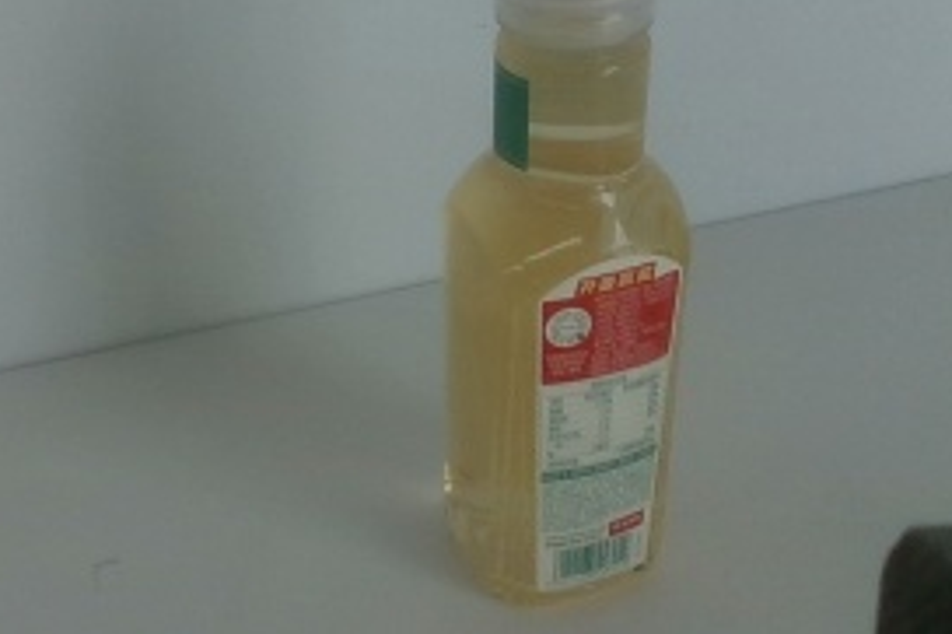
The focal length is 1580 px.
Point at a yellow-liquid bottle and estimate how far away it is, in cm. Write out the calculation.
Location: (565, 218)
Endpoints: (446, 260), (687, 260)
Size in the image = 687 − 446 = 241 px
Actual size ≈ 6.3 cm
Distance from the camera = focal length × actual size / size in the image = 1580 × 6.3 / 241 = 41.3 cm
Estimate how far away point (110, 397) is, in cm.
57.0
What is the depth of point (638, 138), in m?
0.40
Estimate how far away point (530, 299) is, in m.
0.40
